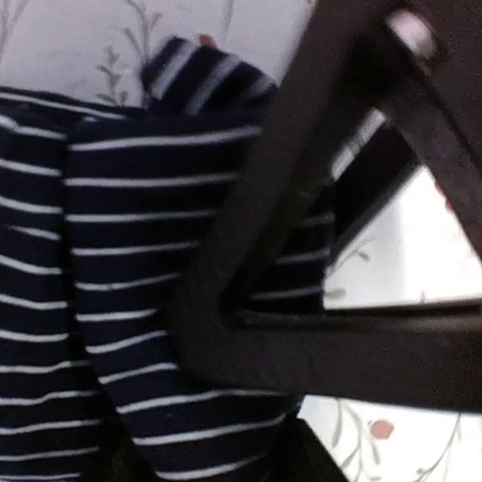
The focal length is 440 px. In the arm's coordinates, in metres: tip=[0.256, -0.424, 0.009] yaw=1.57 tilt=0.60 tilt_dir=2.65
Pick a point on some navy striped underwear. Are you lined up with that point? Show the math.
Navy striped underwear: pixel (22, 230)
Going straight down, the gripper lands at: (211, 438)
Offset right in the image ≈ -0.039 m
Offset up in the image ≈ 0.048 m
Image right, in the arm's axes = (cos(yaw), sin(yaw)) = (cos(1.57), sin(1.57)) = (0.001, 1.000)
Image up, in the arm's axes = (-sin(yaw), cos(yaw)) = (-1.000, 0.001)
Move = offset right × image right + offset up × image up = -0.039 × (0.001, 1.000) + 0.048 × (-1.000, 0.001) = (-0.048, -0.039) m
Target = tip + move = (0.256, -0.424) + (-0.048, -0.039) = (0.208, -0.463) m
Distance to move = √((-0.048)² + (-0.039)²) = 0.062 m
Lined up (within 0.02 m)? 0.062 ≥ 0.02, so no
